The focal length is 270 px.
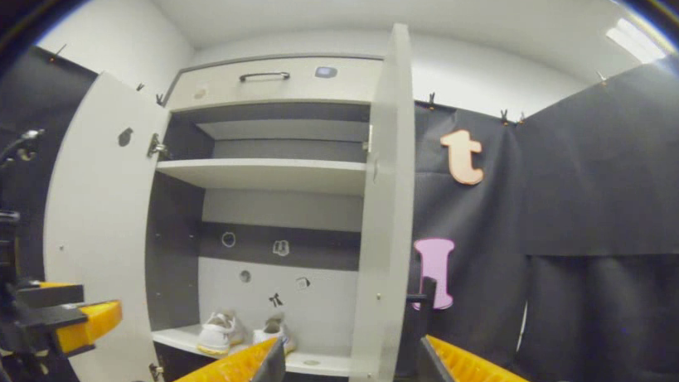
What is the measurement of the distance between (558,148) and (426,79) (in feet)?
2.56

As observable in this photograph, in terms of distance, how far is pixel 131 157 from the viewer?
413 mm

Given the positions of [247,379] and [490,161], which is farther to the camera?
[490,161]

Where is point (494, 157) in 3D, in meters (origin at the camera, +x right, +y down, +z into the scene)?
(0.718, -0.210, 1.096)

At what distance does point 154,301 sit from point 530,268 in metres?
1.36

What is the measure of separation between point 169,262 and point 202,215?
0.743 feet

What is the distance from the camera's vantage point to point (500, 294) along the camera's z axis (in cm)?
90.4

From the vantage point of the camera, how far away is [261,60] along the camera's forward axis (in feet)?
1.88

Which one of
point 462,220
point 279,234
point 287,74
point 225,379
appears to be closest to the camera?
point 225,379

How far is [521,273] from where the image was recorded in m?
0.92

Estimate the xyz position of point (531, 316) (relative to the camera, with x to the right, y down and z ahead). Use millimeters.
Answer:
(842, 568, 806)

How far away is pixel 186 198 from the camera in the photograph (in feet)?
2.17

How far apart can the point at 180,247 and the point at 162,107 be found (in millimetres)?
425

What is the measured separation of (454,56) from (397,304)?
177.4 centimetres

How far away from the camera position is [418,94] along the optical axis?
123.1 cm

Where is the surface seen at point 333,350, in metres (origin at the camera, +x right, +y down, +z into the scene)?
(-0.019, 0.461, 0.570)

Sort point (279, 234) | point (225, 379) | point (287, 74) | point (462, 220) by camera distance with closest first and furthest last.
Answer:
point (225, 379) → point (287, 74) → point (279, 234) → point (462, 220)

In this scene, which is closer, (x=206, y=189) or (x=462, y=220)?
(x=206, y=189)

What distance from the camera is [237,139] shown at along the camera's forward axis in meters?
0.79

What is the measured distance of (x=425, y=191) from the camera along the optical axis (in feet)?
3.50

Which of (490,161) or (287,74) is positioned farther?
(490,161)

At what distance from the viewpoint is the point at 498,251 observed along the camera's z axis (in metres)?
0.96

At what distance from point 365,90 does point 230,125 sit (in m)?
0.37
